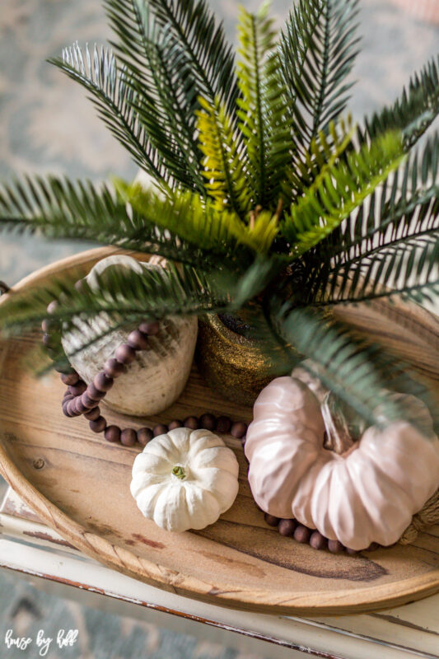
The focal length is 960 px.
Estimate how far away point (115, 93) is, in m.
0.736
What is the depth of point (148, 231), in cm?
65.8
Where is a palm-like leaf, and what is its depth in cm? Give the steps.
Position in the image: (203, 222)
Opposite edges: (119, 190), (270, 243)
Size in the image = sqrt((270 - 119)^2 + (243 - 190)^2) = 160 px
Actual size: about 10.8 cm
Distance from the camera = focal length * actual size / size in the image = 960 * 10.8 / 160 = 64.8 cm
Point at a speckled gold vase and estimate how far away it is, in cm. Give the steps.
Position in the image: (231, 362)
Opposite edges: (199, 319), (257, 395)
Size in the image = sqrt((257 - 199)^2 + (395 - 319)^2) = 96 px
Actual size: about 7.8 cm
Distance from the camera = focal length * actual size / size in the image = 960 * 7.8 / 96 = 78.0 cm
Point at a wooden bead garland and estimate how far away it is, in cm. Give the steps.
Position in the image: (128, 436)
Opposite edges: (42, 327), (373, 549)
Size in the image = sqrt((373 - 42)^2 + (549 - 327)^2) = 399 px
Actual size: about 31.9 cm
Distance from the camera = focal length * actual size / size in the image = 960 * 31.9 / 399 = 76.8 cm
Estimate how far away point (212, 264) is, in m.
0.695
